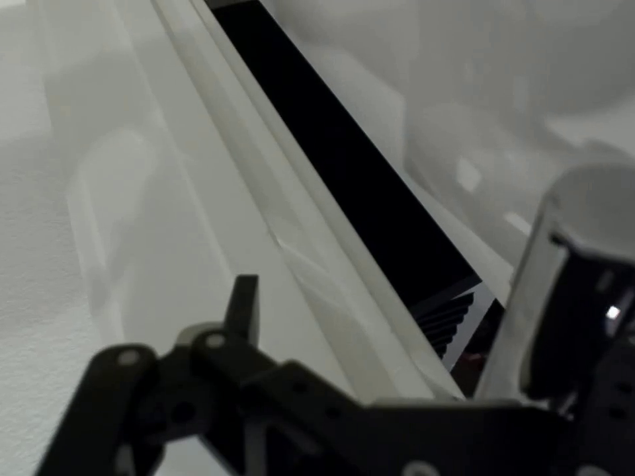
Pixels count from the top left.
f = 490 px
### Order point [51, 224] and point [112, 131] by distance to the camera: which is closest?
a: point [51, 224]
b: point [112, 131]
b: point [112, 131]

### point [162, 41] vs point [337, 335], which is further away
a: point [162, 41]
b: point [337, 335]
a: point [162, 41]

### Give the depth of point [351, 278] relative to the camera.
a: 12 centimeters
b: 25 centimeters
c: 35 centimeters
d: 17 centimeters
b: 25 centimeters

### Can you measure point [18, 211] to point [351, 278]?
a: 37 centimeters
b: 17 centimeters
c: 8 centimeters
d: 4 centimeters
a: 37 centimeters

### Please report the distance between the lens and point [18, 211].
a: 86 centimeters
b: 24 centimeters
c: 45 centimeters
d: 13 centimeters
c: 45 centimeters

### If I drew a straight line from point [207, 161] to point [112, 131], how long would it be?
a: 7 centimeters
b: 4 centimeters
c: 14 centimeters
a: 7 centimeters

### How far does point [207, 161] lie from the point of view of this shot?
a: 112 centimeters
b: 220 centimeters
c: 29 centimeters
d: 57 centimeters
c: 29 centimeters

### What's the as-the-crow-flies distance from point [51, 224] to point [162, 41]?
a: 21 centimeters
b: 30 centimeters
a: 21 centimeters

